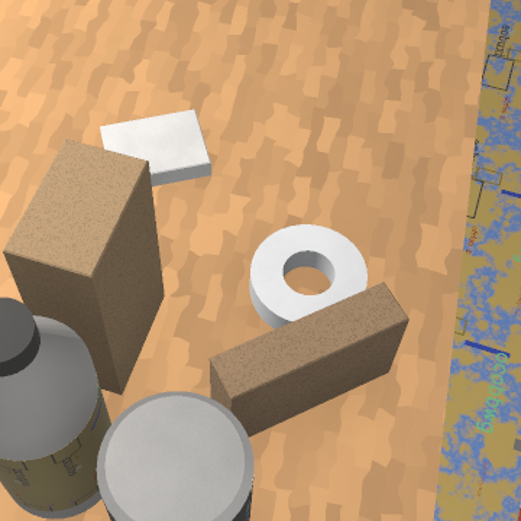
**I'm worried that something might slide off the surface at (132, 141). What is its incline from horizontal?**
0 deg

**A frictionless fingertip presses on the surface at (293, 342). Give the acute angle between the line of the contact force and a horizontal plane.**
90 deg

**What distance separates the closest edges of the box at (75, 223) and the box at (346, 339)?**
5.2 centimeters

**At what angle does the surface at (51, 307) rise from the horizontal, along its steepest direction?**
90 deg

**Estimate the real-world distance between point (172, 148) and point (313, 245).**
12.1 centimeters

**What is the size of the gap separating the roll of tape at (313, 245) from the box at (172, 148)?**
7.2 centimeters

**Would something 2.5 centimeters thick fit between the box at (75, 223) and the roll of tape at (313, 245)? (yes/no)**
yes

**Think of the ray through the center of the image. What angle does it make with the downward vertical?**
32 deg

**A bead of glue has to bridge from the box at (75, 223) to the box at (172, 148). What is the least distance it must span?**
6.5 centimeters

